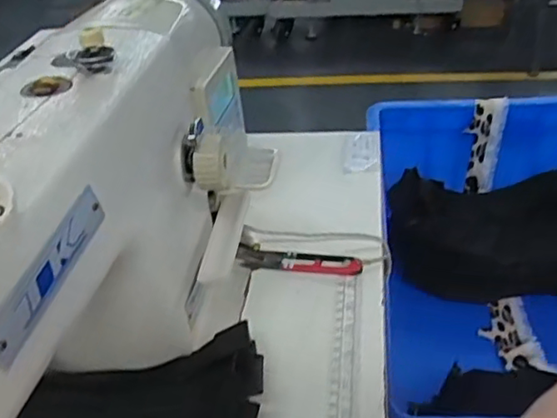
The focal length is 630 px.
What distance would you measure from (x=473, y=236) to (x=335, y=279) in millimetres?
351

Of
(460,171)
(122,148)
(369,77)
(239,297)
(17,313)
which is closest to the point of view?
(17,313)

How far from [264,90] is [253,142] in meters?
2.16

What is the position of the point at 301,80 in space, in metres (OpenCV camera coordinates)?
(0.105, -0.582, 2.830)

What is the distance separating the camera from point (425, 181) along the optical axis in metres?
0.90

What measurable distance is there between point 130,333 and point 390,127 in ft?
1.79

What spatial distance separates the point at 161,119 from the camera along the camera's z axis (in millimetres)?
427

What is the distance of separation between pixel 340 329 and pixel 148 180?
18.6cm

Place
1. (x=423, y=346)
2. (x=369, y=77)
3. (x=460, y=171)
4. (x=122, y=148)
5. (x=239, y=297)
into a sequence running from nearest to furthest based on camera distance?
1. (x=122, y=148)
2. (x=239, y=297)
3. (x=423, y=346)
4. (x=460, y=171)
5. (x=369, y=77)

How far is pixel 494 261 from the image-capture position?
30.92 inches

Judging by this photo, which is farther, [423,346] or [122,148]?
[423,346]

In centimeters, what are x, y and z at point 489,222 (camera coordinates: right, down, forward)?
(28.0, 1.8, 82.6)

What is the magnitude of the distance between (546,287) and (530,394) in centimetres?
18.7

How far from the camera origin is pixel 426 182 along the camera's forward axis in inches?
35.47

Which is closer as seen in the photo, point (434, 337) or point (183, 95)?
point (183, 95)

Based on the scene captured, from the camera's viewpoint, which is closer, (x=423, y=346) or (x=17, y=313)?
(x=17, y=313)

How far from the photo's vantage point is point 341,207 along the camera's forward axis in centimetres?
68.6

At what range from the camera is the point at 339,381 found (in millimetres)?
447

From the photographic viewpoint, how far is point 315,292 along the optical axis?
1.691 ft

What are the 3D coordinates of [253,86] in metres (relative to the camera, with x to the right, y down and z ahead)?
(-0.113, -0.553, 2.820)

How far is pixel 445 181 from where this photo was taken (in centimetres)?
92.2

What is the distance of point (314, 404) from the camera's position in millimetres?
438

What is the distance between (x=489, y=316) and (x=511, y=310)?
0.107ft
